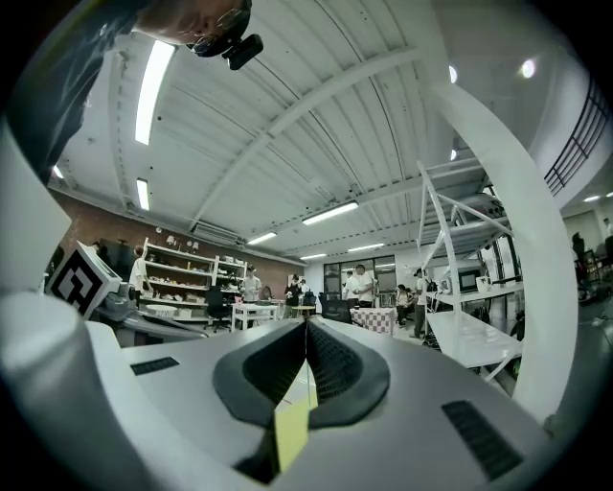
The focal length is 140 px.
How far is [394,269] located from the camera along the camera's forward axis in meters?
4.717

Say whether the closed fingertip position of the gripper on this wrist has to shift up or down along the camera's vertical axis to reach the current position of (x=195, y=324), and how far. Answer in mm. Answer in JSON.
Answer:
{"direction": "down", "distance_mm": 1991}

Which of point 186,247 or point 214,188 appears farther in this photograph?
point 186,247

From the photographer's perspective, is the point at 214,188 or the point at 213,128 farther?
the point at 214,188

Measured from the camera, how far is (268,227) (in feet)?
13.410

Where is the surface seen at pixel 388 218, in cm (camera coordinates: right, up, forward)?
(209.1, 71.7, 343.6)

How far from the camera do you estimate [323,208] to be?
3.152 metres

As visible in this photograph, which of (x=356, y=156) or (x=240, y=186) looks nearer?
(x=356, y=156)

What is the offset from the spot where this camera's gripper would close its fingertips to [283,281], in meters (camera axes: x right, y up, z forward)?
(-1.029, -1.443, 5.810)

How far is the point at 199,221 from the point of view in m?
3.339

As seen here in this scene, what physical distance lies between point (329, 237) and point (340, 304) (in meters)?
2.911

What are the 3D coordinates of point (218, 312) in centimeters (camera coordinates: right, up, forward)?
(-232.4, -173.5, 324.4)

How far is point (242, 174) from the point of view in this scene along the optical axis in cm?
214.8

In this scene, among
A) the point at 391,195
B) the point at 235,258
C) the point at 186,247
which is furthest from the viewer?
the point at 235,258

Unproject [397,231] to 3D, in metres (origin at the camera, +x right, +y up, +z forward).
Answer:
(2.626, 0.419, 3.855)

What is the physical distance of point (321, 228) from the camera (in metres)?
4.166

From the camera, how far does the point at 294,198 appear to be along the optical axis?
110.41 inches

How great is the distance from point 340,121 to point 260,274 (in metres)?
5.192

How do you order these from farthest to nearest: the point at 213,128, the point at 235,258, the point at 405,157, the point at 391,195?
the point at 235,258, the point at 391,195, the point at 405,157, the point at 213,128

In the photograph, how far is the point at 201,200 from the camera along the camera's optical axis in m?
2.728

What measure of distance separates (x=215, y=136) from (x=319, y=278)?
4.946 meters

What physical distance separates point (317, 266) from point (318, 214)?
3.127 metres

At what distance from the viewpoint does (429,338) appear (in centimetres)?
156.1

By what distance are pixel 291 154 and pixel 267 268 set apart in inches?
178.61

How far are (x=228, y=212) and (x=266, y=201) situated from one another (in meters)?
1.131

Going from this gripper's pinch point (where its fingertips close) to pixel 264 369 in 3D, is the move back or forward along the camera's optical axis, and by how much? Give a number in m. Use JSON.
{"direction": "back", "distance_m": 0.046}

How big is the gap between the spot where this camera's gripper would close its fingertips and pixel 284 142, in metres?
2.096
